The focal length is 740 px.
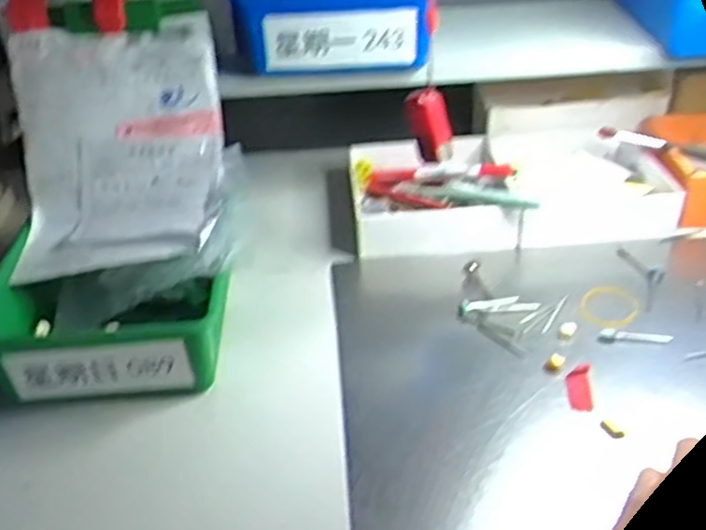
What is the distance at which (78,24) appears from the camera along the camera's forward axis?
54.0cm

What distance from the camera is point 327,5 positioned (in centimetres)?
52.8

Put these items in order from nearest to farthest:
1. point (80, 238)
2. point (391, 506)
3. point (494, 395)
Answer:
point (391, 506), point (494, 395), point (80, 238)

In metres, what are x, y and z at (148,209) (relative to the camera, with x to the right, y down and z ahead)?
(-0.149, -0.041, 0.537)

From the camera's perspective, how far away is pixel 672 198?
0.60 metres

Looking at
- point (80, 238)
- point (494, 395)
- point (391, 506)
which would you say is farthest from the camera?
point (80, 238)

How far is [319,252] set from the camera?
2.014 ft

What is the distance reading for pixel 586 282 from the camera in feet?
1.99

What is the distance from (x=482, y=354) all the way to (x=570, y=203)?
0.672 ft

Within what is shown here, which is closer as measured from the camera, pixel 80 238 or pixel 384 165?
pixel 80 238

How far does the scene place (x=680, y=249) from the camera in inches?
24.59

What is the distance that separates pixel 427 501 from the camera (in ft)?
1.34

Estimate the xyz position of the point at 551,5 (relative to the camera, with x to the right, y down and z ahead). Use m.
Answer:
(0.190, -0.250, 0.706)

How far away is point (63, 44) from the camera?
21.22 inches

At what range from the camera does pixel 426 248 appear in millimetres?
602

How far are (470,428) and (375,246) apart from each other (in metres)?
0.20

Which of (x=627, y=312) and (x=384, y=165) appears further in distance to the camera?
(x=384, y=165)

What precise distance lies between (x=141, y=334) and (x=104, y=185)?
153 mm

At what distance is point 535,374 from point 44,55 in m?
0.42

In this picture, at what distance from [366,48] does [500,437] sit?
0.30 metres

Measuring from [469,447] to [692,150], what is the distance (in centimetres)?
38.2

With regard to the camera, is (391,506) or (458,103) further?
(458,103)

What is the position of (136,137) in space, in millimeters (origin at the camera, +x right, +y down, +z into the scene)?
(-161, -95, 546)
